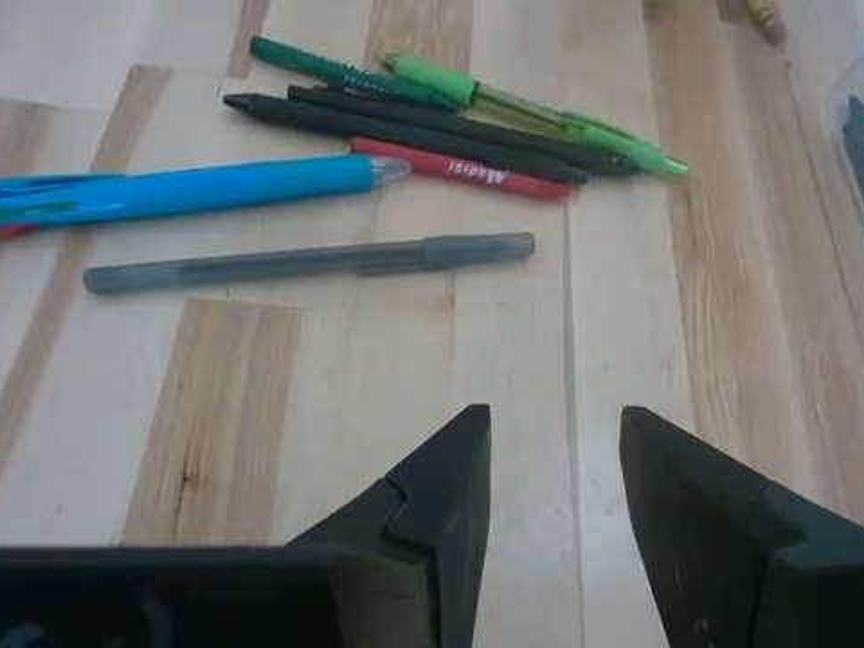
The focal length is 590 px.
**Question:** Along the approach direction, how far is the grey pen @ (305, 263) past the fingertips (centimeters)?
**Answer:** 10.4 cm

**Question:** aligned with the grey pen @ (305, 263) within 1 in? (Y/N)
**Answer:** N

